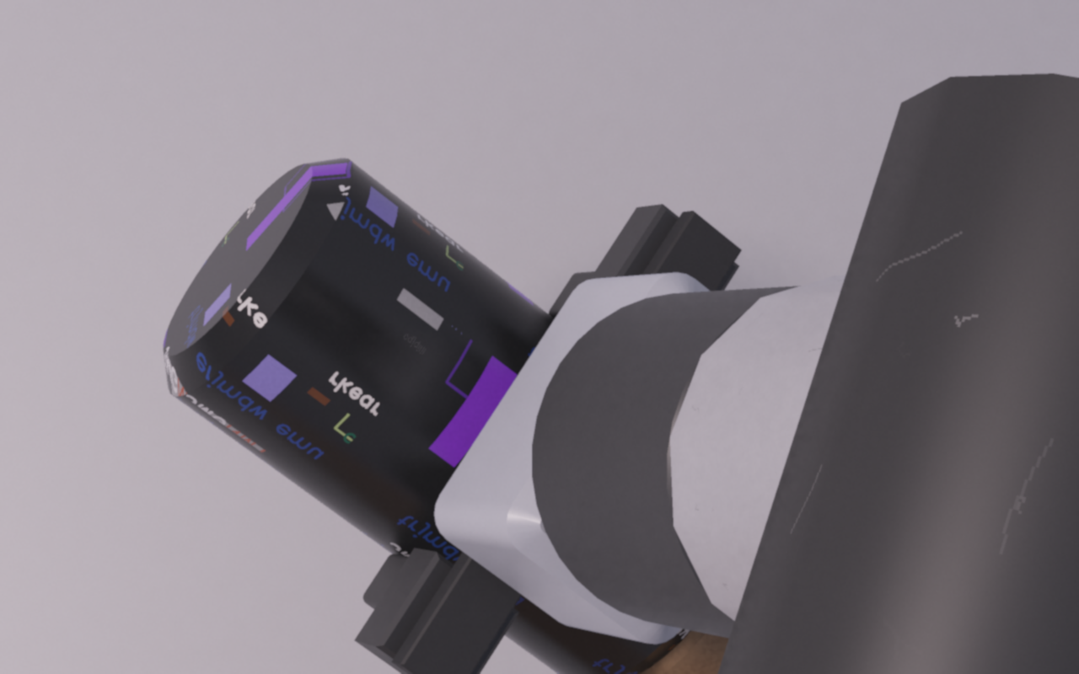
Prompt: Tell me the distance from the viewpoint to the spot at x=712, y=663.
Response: 58.1 centimeters.

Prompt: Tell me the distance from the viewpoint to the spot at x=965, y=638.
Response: 33.7 centimeters.

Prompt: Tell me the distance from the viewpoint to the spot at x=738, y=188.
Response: 73.8 centimeters.

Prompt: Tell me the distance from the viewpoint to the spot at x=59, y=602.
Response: 71.3 centimeters.

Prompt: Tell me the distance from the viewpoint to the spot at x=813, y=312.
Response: 41.4 centimeters.

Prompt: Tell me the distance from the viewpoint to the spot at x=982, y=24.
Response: 74.8 centimeters.

